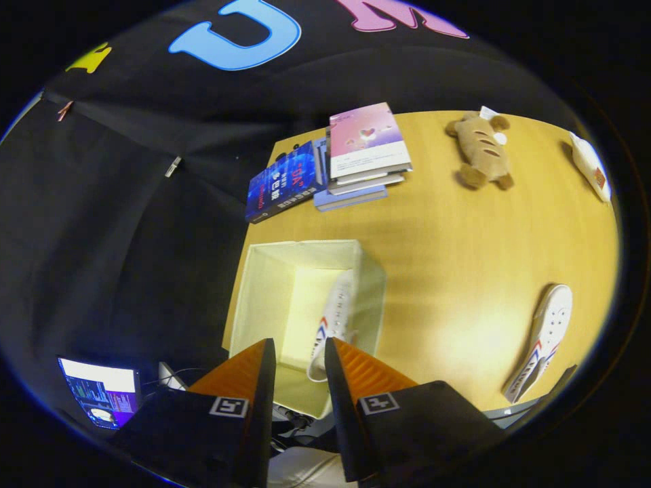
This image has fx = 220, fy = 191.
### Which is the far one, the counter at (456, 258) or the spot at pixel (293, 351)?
The spot at pixel (293, 351).

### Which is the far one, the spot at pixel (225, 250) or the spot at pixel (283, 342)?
The spot at pixel (225, 250).

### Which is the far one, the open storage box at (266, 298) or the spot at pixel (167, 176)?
The spot at pixel (167, 176).

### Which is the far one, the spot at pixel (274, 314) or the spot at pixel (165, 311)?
The spot at pixel (165, 311).

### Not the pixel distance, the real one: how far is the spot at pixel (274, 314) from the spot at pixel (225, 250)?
688 millimetres.

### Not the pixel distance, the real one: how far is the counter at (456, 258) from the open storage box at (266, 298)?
364 millimetres.

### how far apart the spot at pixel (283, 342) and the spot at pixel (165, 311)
619 millimetres.

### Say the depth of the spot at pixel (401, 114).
537 millimetres.

